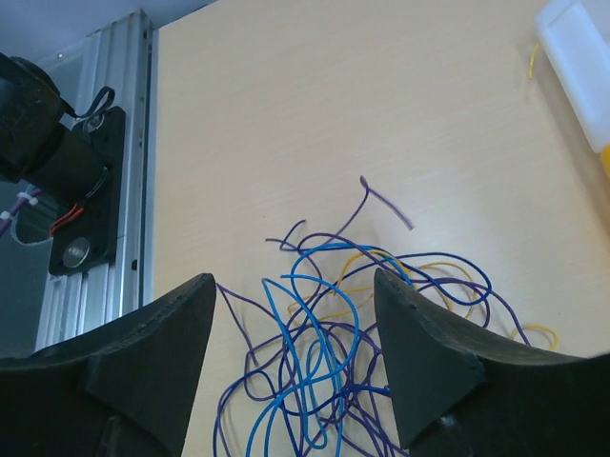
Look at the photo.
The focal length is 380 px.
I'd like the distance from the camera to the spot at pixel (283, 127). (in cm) Looks like 35.0 cm.
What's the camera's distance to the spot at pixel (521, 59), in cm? Somewhere near 29.8 cm.
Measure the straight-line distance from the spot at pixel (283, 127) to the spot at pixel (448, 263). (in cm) approx 19.4 cm
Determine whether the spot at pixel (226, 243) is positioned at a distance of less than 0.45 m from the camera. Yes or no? yes
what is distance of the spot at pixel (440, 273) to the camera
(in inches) 9.8 in.
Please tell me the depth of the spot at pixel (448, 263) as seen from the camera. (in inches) Its depth is about 9.8 in.
